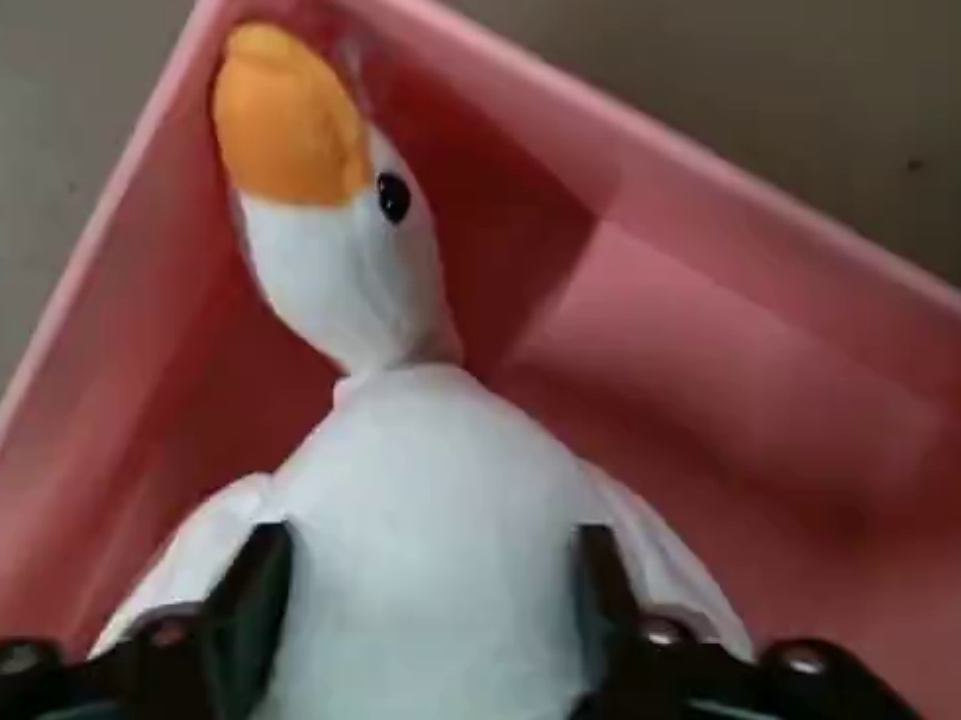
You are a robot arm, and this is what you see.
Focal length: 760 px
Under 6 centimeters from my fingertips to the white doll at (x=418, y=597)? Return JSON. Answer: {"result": true}
